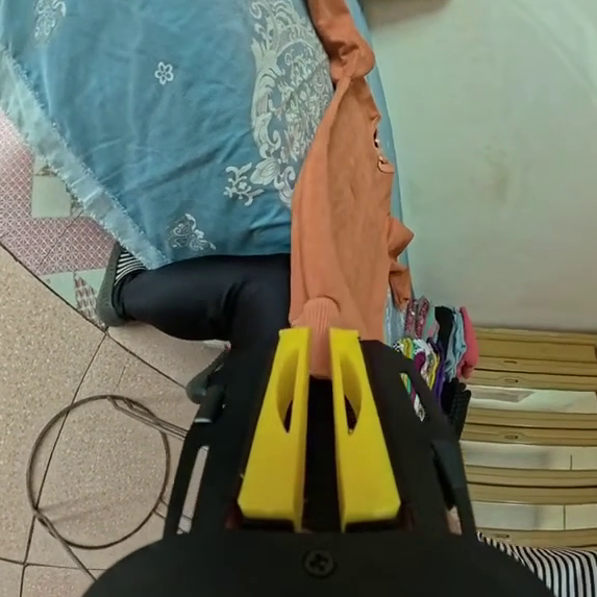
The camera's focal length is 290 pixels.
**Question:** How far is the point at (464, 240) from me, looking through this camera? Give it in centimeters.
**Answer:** roughly 213.2 centimeters

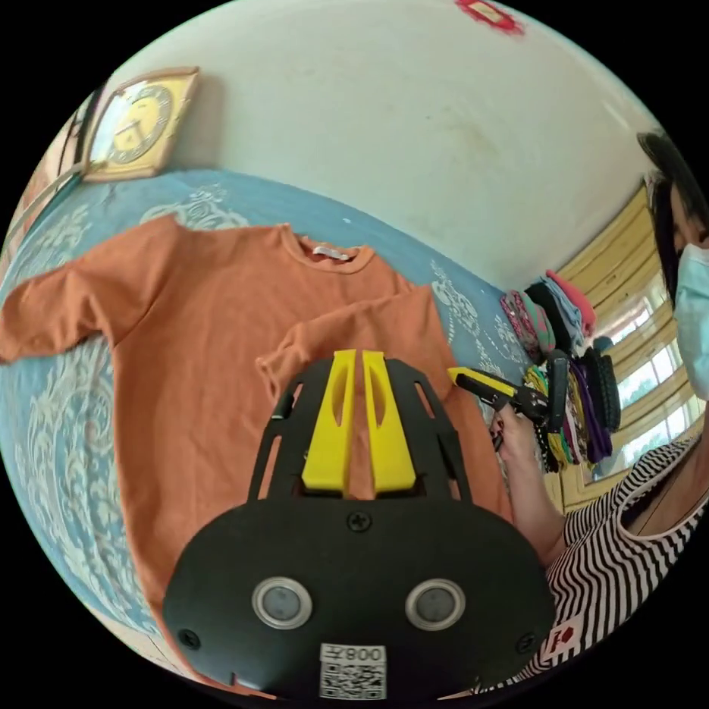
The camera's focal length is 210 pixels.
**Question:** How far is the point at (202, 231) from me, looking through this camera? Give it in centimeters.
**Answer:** roughly 41.5 centimeters

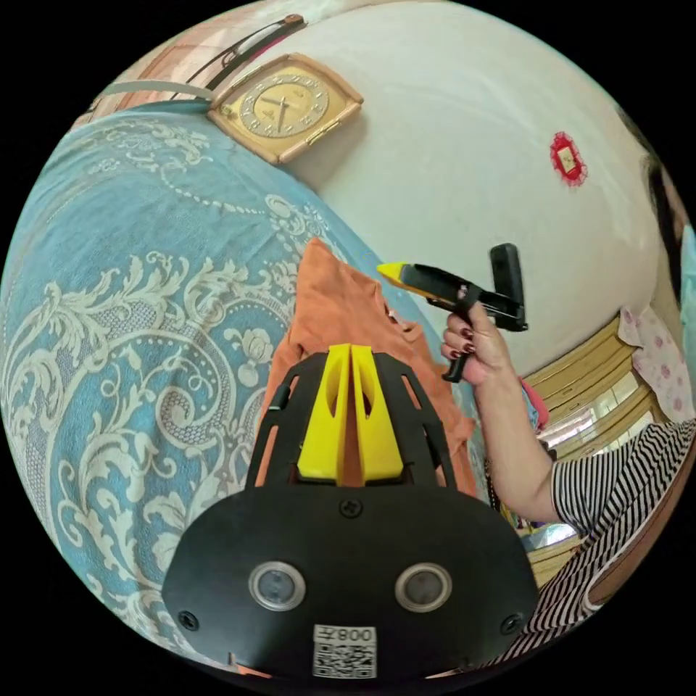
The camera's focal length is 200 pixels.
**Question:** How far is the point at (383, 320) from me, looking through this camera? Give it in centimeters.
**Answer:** roughly 64.6 centimeters

